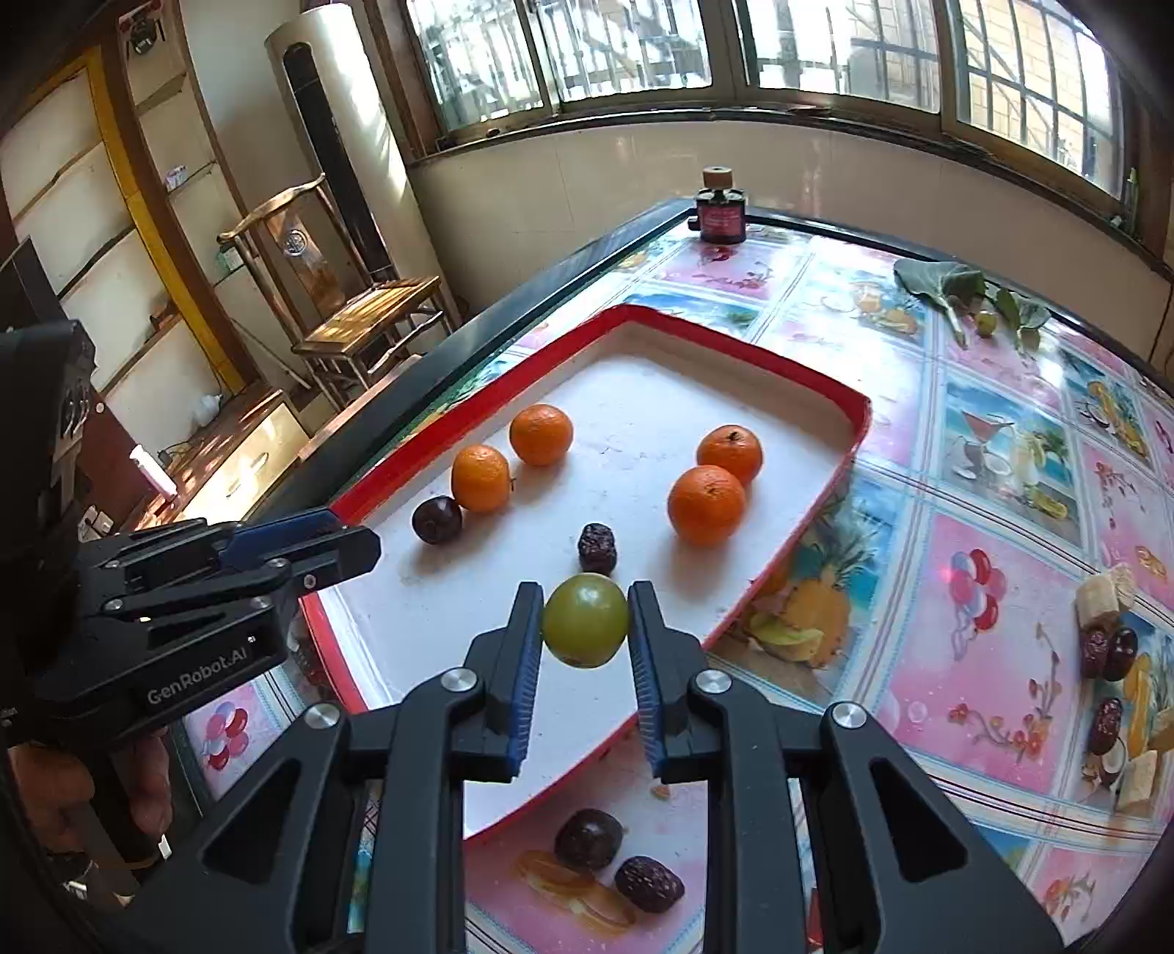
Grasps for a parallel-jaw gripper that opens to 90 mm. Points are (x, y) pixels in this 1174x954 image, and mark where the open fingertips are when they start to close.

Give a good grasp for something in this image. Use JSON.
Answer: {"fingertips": [[448, 490], [494, 534]]}

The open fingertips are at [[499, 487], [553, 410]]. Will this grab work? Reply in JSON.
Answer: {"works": false, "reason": "blocked"}

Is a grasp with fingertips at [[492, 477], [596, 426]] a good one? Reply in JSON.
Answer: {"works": false, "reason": "blocked"}

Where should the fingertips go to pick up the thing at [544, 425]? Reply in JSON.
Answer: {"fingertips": [[503, 440], [596, 456]]}

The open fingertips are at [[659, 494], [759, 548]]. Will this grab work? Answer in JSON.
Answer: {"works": true}

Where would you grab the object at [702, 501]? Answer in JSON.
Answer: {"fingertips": [[645, 520], [765, 525]]}

